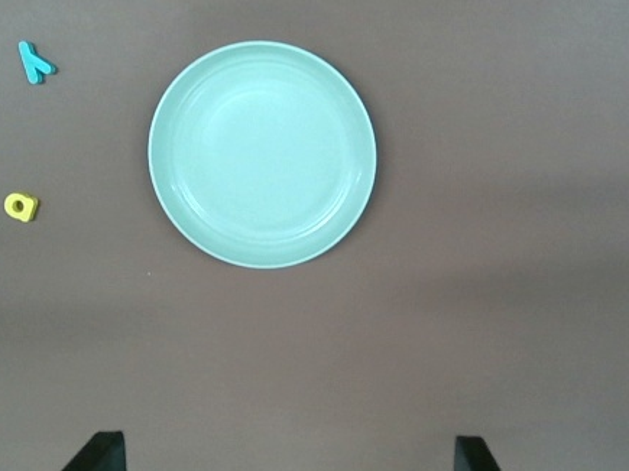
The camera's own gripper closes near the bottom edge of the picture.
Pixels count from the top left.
[request] How far do the arm's fingertips sit from the round pale mint-green plate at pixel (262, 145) (centimeters)?
[reply] 37.7
